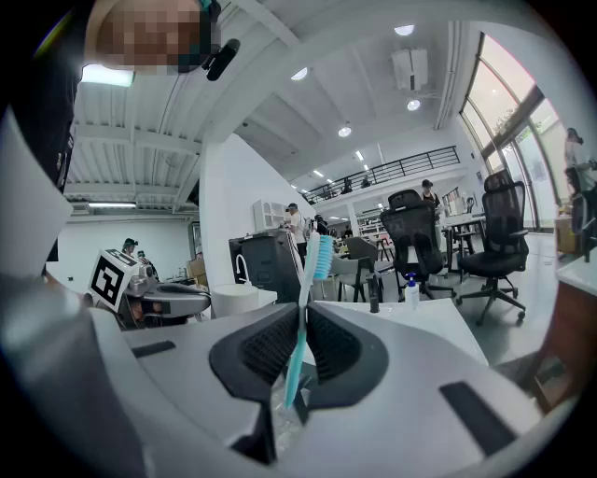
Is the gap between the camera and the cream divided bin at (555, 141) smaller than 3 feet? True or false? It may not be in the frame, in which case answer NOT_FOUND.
NOT_FOUND
